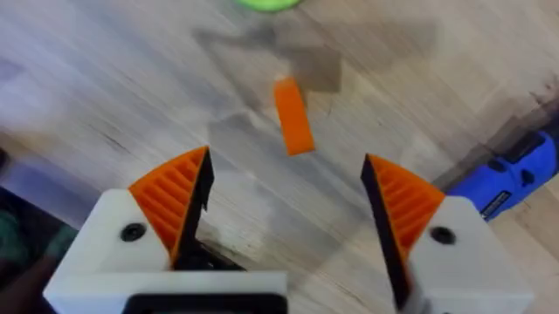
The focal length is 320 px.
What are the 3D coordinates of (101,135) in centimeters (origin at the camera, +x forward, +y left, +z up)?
(30.8, 17.5, 1.6)

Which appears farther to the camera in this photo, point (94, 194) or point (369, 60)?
point (94, 194)

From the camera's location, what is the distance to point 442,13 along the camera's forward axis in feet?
0.927

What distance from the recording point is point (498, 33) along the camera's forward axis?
0.948 ft

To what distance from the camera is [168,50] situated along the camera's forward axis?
284 millimetres

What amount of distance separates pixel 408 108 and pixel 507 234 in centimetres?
19.9

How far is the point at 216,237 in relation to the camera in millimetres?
351

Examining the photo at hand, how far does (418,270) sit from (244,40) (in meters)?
0.241

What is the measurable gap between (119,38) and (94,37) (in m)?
0.021

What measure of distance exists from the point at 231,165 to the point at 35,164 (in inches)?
7.58

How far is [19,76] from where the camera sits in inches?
11.31

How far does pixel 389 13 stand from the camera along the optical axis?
0.922ft

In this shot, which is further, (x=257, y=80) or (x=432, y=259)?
(x=257, y=80)

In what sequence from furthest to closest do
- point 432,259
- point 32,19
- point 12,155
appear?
1. point 12,155
2. point 32,19
3. point 432,259

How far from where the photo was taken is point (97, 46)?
0.923ft

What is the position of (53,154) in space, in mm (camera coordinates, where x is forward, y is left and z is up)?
(312, 225, -2)

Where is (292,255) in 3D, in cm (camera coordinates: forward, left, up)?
(36.3, -1.0, -11.8)

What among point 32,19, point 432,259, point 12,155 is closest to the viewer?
point 432,259

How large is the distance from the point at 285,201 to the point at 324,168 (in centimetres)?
5.4

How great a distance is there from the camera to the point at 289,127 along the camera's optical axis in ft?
0.754

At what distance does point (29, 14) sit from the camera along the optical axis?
0.891 ft

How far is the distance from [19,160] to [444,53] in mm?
419

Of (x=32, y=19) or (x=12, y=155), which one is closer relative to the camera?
(x=32, y=19)
